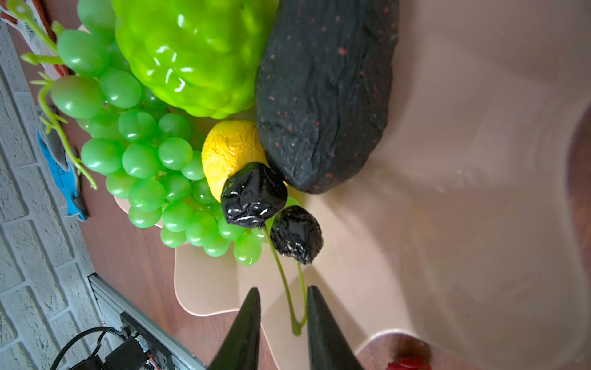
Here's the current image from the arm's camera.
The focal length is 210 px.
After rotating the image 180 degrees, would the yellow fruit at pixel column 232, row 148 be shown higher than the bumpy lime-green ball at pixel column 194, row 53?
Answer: yes
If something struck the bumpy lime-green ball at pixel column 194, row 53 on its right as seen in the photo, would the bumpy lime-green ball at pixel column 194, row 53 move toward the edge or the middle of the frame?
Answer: the edge
